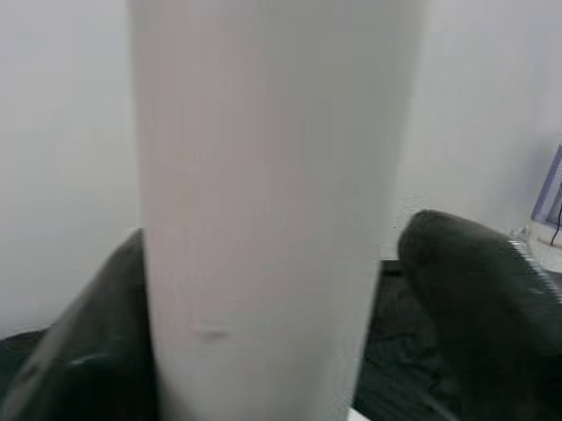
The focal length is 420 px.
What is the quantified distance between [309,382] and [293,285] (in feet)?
0.058

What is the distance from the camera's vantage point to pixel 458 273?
0.248ft

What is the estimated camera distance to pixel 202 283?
0.058 metres

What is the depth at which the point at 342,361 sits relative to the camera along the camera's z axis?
0.068 meters

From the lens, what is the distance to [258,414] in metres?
0.063

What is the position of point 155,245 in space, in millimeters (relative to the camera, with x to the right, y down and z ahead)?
(-19, 5, 62)

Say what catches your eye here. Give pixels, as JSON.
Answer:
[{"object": "upright leg", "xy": [266, 172]}]

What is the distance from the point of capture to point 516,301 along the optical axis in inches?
2.52

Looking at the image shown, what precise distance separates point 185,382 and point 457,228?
5.7 cm

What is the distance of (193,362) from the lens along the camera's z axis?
0.199 feet

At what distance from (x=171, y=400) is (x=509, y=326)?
0.053 m

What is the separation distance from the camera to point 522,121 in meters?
0.848

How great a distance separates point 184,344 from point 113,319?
1.1cm

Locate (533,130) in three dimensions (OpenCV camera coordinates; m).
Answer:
(0.528, -0.167, 0.875)

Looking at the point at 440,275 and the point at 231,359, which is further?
the point at 440,275

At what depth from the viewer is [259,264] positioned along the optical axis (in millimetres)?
56
